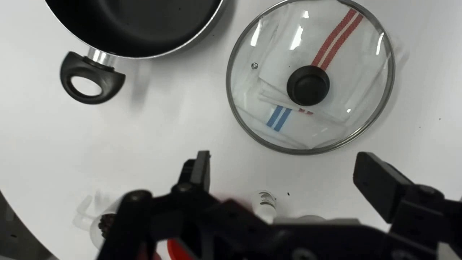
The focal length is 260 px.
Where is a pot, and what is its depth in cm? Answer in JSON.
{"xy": [130, 29], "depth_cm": 43.4}
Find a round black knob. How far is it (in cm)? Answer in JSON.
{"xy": [308, 83], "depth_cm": 38.3}
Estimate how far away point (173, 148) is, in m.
0.49
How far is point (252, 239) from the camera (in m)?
0.08
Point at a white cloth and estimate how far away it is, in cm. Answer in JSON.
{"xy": [358, 63], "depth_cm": 41.2}
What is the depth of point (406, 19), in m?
0.41
